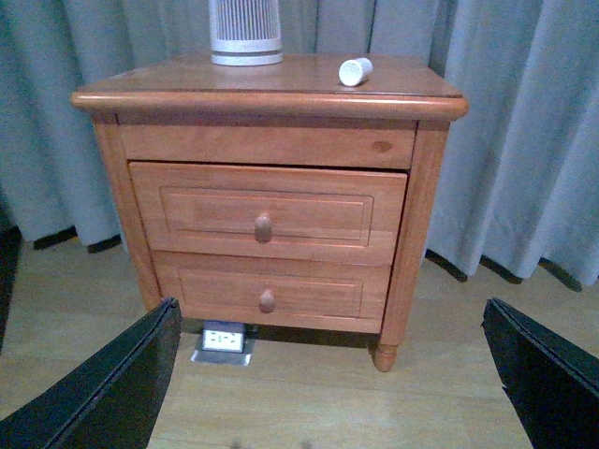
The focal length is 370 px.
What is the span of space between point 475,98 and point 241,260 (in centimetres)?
56.2

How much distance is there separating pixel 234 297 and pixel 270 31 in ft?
1.496

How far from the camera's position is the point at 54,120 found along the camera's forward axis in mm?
853

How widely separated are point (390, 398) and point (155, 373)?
66.4 centimetres

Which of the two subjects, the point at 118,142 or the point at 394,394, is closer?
the point at 118,142

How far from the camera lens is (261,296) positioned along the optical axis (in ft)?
2.024

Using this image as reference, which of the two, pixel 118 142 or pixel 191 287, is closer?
pixel 118 142

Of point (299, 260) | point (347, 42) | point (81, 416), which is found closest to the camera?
point (81, 416)

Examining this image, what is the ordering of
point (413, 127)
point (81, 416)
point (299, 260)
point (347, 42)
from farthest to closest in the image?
point (347, 42), point (299, 260), point (413, 127), point (81, 416)

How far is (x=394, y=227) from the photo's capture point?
0.516m

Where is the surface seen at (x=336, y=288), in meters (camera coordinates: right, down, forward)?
(0.058, 0.094, 0.591)

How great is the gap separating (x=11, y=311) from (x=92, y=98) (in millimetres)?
669

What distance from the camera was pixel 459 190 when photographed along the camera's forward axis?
33.37 inches

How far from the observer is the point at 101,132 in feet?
1.599

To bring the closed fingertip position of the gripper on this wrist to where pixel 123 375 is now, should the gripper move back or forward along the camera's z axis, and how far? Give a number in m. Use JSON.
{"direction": "back", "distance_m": 0.028}

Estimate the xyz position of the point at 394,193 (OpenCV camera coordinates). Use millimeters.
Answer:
(124, -47, 489)

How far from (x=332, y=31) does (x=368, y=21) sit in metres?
0.073

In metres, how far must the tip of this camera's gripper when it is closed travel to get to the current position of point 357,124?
0.386

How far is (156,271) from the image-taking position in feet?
2.007

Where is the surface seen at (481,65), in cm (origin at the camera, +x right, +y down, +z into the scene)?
(34.7, -31.3, 70.5)

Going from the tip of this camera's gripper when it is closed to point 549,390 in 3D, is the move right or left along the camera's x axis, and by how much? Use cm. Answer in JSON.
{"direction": "right", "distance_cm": 4.5}

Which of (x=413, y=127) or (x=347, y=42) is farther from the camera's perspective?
(x=347, y=42)

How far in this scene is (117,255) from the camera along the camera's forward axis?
1020 mm

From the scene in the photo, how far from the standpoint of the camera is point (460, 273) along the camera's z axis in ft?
3.106

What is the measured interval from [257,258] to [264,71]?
28.8 centimetres

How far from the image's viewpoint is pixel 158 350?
0.282 ft

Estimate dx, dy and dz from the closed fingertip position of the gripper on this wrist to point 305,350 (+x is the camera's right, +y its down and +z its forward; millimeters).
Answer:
(4, 222, 650)
